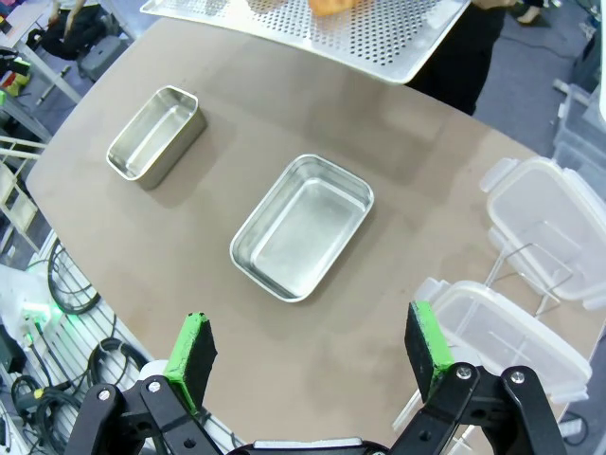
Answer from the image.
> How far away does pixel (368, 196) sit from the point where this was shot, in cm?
46.5 cm.
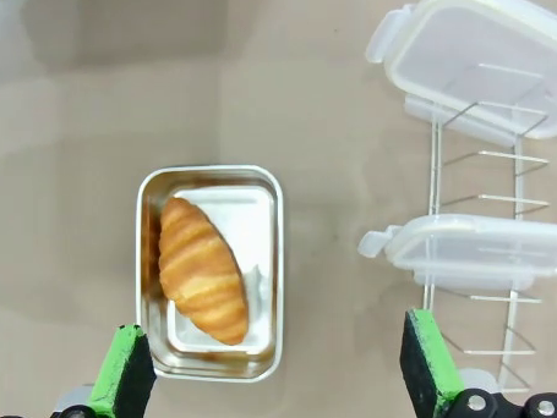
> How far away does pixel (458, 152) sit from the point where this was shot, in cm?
41.3 cm.
